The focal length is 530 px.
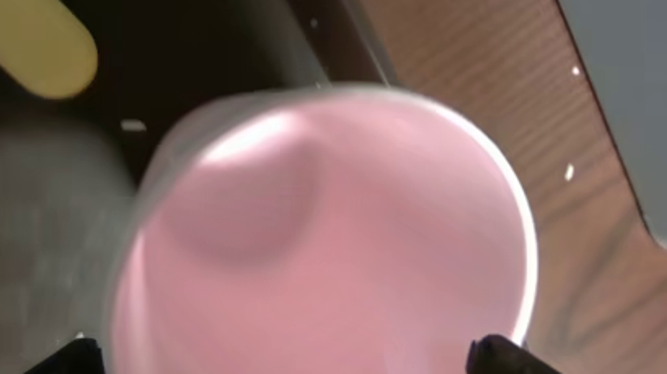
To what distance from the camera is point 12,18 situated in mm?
123

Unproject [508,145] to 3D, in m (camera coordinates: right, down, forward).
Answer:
(0.064, -0.015, 0.202)

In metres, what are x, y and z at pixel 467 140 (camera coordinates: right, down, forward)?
(0.024, -0.008, 0.098)

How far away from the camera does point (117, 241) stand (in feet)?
0.503

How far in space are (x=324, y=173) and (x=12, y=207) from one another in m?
0.088

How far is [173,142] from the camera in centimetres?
14.6

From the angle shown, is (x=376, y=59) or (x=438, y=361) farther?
(x=376, y=59)

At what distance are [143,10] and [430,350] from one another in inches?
4.46

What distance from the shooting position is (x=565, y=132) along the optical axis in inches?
8.31

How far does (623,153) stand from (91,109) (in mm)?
200

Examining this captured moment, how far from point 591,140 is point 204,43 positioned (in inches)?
6.13

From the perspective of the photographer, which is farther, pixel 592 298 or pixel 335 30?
pixel 592 298

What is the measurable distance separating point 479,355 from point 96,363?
0.215ft

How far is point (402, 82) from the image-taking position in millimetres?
178

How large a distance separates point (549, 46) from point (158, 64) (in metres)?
0.138

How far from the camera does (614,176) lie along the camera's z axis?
0.744 ft

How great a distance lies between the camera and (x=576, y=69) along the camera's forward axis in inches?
8.07

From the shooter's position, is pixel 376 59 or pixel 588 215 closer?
pixel 376 59

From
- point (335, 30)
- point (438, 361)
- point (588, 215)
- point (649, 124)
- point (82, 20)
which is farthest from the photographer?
point (588, 215)

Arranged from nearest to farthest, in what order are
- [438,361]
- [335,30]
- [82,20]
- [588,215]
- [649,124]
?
[438,361]
[82,20]
[335,30]
[649,124]
[588,215]

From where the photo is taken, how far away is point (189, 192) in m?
0.152

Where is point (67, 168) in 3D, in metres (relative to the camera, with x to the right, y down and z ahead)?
(-0.075, -0.005, 0.143)

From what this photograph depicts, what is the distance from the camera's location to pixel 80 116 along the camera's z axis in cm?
14.1
